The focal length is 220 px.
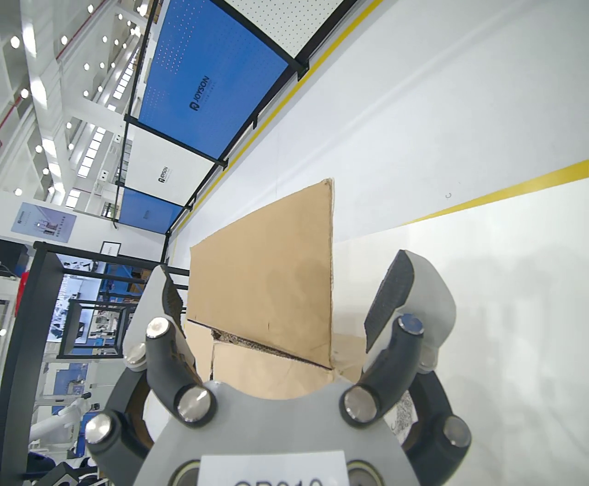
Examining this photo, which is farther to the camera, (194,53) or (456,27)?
(194,53)

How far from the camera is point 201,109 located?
226.6 cm

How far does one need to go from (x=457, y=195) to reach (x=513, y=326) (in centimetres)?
76.2

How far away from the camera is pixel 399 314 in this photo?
76 mm

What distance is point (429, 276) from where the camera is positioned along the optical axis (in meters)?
0.081

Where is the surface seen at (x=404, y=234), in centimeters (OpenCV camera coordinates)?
(14.7, -0.6, 27.1)

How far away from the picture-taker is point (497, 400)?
168 mm

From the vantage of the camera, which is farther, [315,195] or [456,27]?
[456,27]

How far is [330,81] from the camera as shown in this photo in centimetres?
154.4

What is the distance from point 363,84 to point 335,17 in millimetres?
719

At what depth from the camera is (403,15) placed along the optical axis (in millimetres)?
1113

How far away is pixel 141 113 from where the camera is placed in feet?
7.492

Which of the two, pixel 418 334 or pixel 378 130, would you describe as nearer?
pixel 418 334

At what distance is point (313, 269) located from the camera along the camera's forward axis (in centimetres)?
14.4

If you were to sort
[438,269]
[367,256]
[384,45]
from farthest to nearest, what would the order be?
1. [384,45]
2. [367,256]
3. [438,269]

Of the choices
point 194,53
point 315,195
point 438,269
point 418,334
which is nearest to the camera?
point 418,334

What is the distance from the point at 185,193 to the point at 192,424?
3.774 m

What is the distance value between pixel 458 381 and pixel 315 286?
0.182 m

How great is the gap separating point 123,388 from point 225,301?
17.5 centimetres

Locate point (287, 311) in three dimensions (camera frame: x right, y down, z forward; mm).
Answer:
(1, 51, 157)

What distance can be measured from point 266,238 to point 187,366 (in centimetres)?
13.1

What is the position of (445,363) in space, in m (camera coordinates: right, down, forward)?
(0.156, 0.120, 0.206)

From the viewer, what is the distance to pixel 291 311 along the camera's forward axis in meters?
0.154
